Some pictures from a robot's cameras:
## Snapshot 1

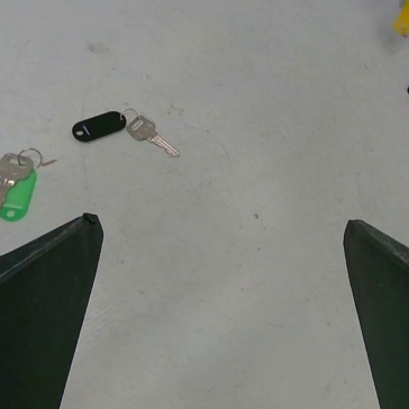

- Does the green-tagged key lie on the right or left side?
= left
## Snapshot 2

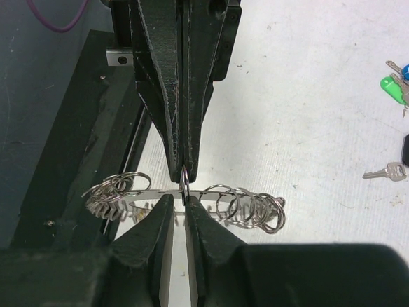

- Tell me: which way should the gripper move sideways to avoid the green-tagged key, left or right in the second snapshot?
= left
